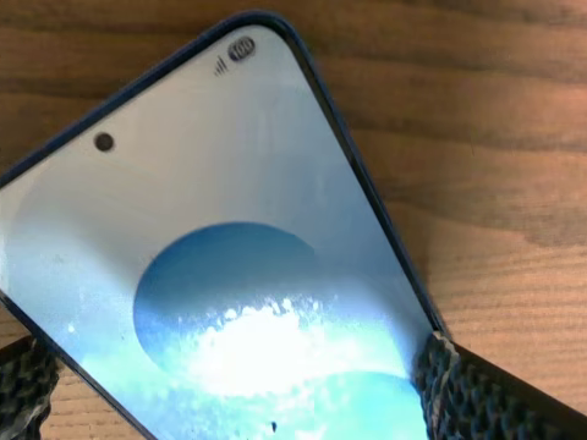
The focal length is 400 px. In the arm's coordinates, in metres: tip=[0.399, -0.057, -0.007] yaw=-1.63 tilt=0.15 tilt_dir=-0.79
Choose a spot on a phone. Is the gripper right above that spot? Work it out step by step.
Phone: at (182, 243)
Where the gripper would land: (235, 360)
Error right in the image ~ -0.011 m
Error up in the image ~ 0.032 m
Image right, in the arm's axes = (cos(yaw), sin(yaw)) = (cos(-1.63), sin(-1.63)) = (-0.059, -0.998)
Image up, in the arm's axes = (-sin(yaw), cos(yaw)) = (0.998, -0.059)
Move = error right * image right + error up * image up = -0.011 * (-0.059, -0.998) + 0.032 * (0.998, -0.059) = (0.033, 0.009) m
Target = tip + move = (0.399, -0.057) + (0.033, 0.009) = (0.432, -0.048) m
Distance to move = sqrt(0.033**2 + 0.009**2) = 0.034 m
Lined up (within 0.02 m)? 0.034 >= 0.02, so no
